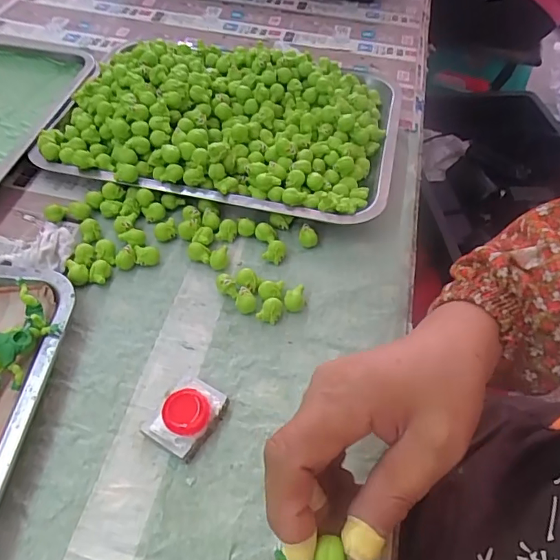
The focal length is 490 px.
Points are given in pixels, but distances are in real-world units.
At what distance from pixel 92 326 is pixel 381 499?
253 mm

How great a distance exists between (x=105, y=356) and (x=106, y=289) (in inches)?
2.42

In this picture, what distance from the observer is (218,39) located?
660 mm

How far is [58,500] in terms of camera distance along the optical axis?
29.9 centimetres

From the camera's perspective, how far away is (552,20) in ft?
3.61

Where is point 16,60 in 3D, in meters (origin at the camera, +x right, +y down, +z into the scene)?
(-0.311, -0.259, 0.578)

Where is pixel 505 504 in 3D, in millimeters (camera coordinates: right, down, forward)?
(156, 155, 338)

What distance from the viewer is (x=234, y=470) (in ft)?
1.04

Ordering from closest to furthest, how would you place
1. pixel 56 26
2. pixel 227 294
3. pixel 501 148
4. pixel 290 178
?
pixel 227 294, pixel 290 178, pixel 56 26, pixel 501 148

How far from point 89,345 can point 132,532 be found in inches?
5.40

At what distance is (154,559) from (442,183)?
28.46 inches

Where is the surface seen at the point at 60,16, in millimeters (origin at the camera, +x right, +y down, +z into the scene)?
(-297, -358, 664)

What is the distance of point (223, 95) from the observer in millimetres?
503

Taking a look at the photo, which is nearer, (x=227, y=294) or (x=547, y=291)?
(x=547, y=291)

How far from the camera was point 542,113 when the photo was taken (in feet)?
2.88

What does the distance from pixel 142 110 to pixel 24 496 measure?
33.1 cm

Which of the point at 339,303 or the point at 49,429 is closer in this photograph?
the point at 49,429

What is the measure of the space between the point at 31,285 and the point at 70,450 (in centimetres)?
13.2

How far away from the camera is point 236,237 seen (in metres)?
0.43

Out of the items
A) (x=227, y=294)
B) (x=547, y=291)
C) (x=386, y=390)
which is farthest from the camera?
(x=227, y=294)

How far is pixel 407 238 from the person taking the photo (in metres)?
0.46

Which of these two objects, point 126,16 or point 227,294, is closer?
point 227,294

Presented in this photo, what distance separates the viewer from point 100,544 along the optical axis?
0.938ft
